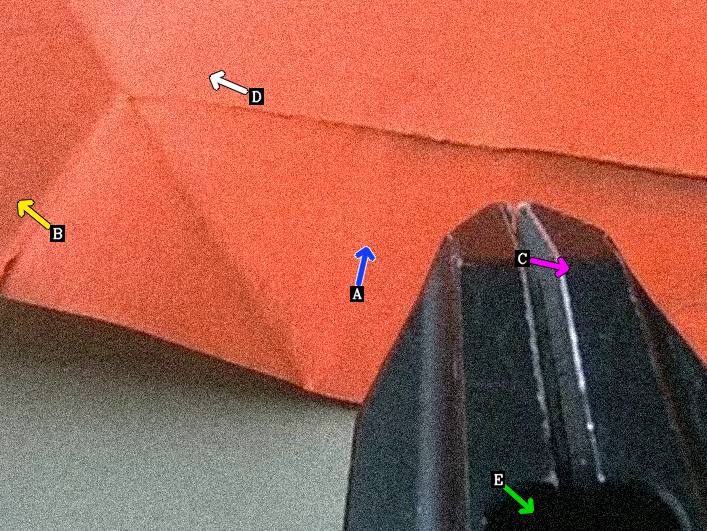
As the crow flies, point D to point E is 3 in.
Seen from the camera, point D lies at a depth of 4 in.
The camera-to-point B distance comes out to 4 in.
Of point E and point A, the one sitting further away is point A.
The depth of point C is 3 in.
